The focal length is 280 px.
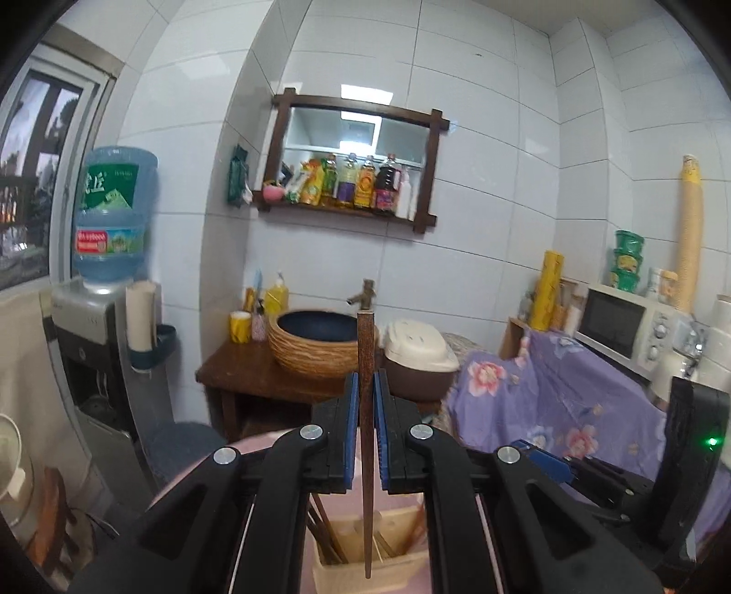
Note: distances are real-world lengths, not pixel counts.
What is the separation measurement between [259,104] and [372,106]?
1.531 feet

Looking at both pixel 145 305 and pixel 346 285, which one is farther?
pixel 346 285

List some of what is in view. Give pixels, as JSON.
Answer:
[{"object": "cream utensil holder", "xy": [361, 574]}, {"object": "dark wooden chopstick", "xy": [367, 457]}]

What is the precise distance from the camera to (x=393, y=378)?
2.650 feet

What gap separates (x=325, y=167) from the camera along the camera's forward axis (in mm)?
989

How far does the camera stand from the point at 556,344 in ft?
3.042

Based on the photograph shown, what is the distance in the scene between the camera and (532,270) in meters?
1.245

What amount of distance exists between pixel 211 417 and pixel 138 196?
0.793 metres

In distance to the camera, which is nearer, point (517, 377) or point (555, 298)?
point (517, 377)

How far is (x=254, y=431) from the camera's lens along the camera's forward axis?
0.865 m

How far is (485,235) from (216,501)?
133.5cm

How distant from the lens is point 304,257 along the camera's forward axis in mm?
1149

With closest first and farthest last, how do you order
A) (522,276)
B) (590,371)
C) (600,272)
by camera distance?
(590,371), (600,272), (522,276)

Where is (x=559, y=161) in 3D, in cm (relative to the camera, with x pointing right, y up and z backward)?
(105.6, 78.9, -110.6)

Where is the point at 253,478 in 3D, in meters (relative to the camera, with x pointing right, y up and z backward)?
(-0.030, -0.046, -0.060)

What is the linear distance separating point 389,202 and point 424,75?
722mm

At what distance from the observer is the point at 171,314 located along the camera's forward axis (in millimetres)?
760

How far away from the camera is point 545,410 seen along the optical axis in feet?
2.874
